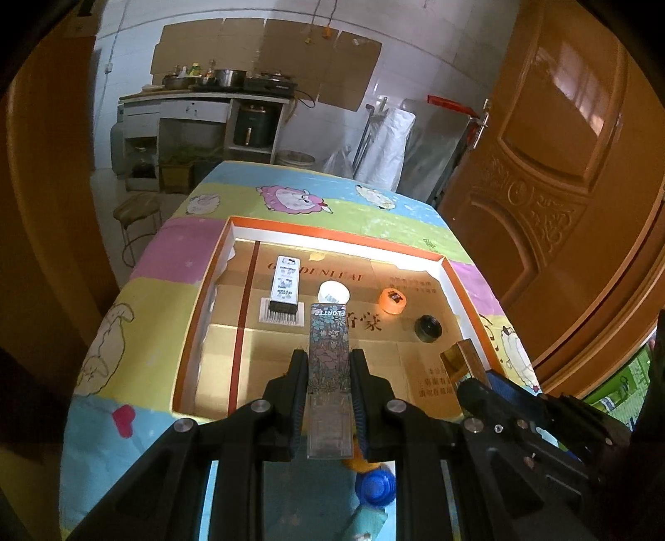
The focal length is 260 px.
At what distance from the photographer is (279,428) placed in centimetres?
7.2

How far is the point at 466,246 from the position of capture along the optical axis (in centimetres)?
85.4

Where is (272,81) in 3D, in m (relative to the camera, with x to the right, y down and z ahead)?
(-0.325, -1.193, 1.068)

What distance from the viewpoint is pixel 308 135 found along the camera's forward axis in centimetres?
169.1

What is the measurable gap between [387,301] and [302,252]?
12.0 cm

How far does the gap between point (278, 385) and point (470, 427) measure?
7.0cm

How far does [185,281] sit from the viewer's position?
0.752 feet

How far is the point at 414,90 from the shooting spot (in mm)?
1492

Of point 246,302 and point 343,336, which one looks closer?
point 343,336

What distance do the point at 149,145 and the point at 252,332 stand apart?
188.9cm

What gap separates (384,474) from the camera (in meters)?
0.147

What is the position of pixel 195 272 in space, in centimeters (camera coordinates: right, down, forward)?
(-14.1, -1.9, 24.1)

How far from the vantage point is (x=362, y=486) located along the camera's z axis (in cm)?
13.8

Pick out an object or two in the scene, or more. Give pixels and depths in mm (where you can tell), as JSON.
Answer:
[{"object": "orange cap", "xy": [392, 300], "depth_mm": 264}, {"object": "black cap", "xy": [428, 328], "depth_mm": 255}, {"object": "wooden door", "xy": [561, 174]}, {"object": "white-and-black box", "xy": [284, 286], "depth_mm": 236}, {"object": "gold box", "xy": [461, 357], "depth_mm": 138}, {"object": "long flowered box", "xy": [330, 345], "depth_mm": 121}]

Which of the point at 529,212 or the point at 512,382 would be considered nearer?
the point at 512,382

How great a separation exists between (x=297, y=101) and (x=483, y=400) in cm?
202.5

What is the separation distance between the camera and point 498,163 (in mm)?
678

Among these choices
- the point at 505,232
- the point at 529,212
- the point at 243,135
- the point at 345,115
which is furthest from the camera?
the point at 345,115
